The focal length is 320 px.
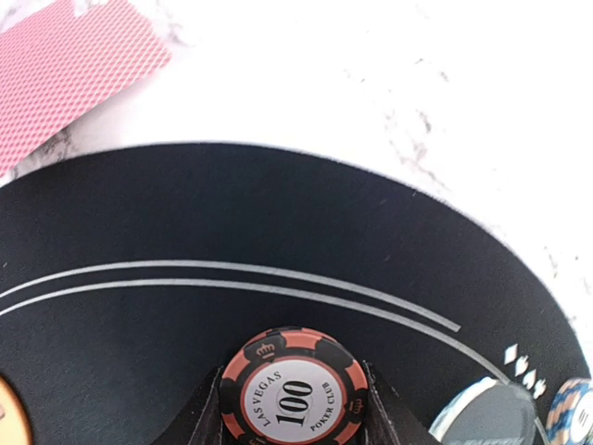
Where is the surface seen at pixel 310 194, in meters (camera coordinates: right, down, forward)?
(0.008, -0.010, 0.117)

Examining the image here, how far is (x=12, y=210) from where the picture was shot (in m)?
0.098

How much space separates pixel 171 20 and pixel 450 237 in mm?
168

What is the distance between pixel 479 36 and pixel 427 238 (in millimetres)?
163

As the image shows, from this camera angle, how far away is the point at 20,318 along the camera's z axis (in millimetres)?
88

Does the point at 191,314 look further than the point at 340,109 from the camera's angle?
No

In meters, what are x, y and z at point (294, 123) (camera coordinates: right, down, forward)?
(0.002, -0.039, 0.126)

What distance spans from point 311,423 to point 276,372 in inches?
0.73

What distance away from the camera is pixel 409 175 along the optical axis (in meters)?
0.128

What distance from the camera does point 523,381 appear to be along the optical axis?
10.8 centimetres

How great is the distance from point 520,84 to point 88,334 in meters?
0.270

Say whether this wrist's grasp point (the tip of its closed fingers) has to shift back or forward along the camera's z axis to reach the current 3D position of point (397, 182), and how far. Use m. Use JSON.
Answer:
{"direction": "forward", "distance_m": 0.031}

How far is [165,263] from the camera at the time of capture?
0.337ft

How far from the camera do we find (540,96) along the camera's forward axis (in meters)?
0.164

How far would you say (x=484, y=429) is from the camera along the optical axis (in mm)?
93

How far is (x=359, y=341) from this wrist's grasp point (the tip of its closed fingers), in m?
0.028

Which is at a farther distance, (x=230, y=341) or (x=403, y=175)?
(x=403, y=175)

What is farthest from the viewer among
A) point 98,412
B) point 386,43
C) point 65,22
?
point 386,43

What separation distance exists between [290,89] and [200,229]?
0.071 metres

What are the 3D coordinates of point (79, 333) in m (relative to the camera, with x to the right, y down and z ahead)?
(-0.074, 0.040, 0.091)

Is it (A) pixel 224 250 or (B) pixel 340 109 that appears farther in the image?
(B) pixel 340 109

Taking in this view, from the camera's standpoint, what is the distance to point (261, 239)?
11.0cm

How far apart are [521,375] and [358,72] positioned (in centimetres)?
16.3

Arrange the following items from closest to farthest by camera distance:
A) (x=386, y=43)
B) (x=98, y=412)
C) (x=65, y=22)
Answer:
(x=98, y=412), (x=65, y=22), (x=386, y=43)

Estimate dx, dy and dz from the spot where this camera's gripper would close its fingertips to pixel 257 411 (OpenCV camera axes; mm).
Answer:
(-10, -1, -19)

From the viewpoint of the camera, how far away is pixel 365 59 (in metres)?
0.143

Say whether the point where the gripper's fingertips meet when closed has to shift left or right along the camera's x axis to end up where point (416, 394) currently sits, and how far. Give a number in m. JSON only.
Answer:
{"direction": "right", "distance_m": 0.047}
